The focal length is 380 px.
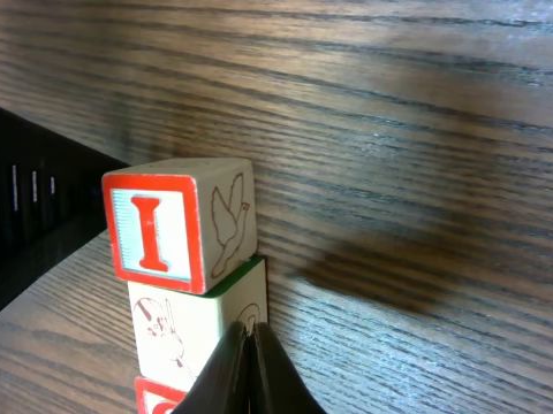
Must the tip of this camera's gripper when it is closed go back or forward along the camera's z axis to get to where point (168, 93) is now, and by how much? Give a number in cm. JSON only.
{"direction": "forward", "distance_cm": 2.1}

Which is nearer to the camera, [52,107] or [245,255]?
[245,255]

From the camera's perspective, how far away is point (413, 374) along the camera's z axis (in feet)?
0.352

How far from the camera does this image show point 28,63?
0.135 m

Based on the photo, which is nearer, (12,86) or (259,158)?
(259,158)

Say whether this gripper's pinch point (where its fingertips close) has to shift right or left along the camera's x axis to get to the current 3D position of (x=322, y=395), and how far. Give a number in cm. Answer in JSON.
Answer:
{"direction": "right", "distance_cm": 2.2}

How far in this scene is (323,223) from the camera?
0.106 meters

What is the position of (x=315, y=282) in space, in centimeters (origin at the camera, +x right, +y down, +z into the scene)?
(1.1, 2.2, 11.2)

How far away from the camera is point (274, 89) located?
0.336 ft

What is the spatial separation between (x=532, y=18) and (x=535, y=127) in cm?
2.2

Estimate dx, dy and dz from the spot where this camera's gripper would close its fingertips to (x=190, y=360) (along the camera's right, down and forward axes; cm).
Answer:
(-1.5, 0.6, 0.3)

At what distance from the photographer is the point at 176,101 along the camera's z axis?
0.377 feet

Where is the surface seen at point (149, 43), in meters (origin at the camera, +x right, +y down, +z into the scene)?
(-0.040, -0.051, 0.114)

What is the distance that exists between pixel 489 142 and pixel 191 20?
85mm

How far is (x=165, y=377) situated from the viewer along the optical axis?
0.337 feet

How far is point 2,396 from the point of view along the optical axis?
205mm

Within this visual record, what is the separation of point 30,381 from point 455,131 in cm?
22.8

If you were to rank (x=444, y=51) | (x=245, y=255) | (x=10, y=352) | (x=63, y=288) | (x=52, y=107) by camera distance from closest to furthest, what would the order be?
(x=444, y=51) < (x=245, y=255) < (x=52, y=107) < (x=63, y=288) < (x=10, y=352)

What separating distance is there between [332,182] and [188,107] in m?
0.050

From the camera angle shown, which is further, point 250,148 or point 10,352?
point 10,352

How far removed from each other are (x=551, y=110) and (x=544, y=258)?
33 mm

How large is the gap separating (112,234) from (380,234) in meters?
0.071

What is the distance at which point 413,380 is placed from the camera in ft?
0.353

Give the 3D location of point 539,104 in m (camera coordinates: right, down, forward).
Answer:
(0.055, -0.022, 0.082)

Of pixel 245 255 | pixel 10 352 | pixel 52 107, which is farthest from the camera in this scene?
pixel 10 352

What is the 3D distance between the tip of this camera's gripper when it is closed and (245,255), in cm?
2.4

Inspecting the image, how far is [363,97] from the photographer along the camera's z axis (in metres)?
0.095
